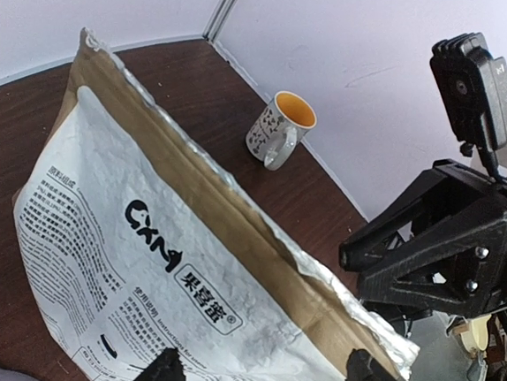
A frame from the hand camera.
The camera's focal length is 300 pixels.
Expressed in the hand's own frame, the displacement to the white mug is 0.030 m to the right, 0.013 m up and 0.432 m forward.
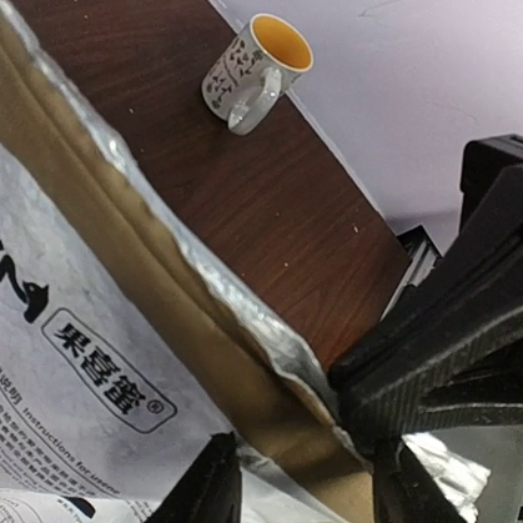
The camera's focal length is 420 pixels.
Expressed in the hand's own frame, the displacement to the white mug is 0.040 m to the left, 0.089 m up and 0.383 m forward.
